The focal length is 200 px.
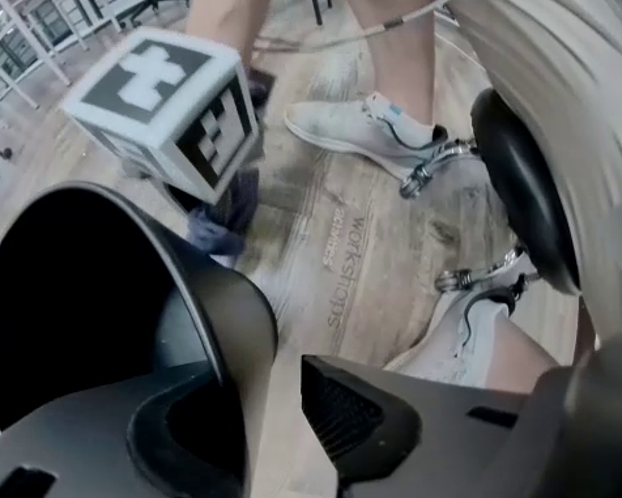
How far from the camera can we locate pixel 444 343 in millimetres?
237

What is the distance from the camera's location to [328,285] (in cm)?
31.5

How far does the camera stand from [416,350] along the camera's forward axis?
0.944 ft

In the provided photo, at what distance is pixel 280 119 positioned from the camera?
1.290 feet

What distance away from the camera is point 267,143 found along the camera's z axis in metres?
0.372

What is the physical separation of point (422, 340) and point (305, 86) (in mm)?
615

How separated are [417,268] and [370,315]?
0.125 m

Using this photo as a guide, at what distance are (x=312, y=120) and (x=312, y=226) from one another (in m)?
0.211

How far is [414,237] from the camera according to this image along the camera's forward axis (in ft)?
1.185

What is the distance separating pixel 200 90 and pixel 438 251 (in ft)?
1.388

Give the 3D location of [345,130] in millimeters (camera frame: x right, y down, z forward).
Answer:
(68, -216, 338)

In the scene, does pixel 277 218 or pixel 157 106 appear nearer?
pixel 157 106

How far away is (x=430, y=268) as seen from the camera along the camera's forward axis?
350 mm

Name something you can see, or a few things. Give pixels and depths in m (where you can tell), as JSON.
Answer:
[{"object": "white shoe", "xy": [365, 132], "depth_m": 0.326}, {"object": "black seat", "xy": [524, 200]}, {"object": "trash bin", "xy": [228, 319]}, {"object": "white cube", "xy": [162, 111], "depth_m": 0.058}]

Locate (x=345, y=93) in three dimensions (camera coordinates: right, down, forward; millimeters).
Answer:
(102, -399, 445)

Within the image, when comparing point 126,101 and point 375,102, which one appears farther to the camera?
point 375,102

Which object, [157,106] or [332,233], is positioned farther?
[332,233]

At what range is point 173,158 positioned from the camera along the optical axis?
0.066 meters
